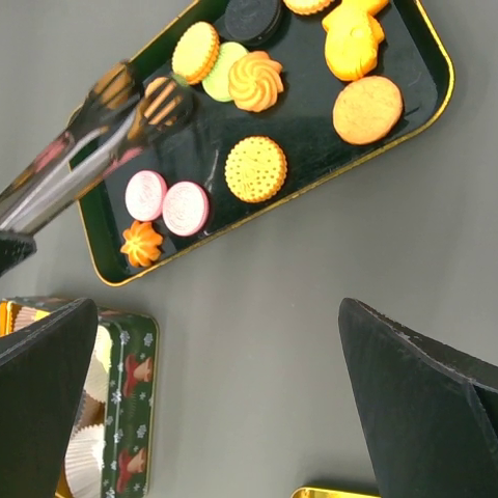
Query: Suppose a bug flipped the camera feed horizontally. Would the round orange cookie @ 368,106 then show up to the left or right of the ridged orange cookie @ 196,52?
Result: left
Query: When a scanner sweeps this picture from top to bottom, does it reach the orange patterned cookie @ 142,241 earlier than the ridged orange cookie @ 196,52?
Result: no
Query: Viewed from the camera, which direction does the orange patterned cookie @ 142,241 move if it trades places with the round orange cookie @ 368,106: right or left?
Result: right
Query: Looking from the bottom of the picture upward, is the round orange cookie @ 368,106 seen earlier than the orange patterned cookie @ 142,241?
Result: no
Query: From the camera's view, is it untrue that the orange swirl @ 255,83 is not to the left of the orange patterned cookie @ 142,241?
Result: no
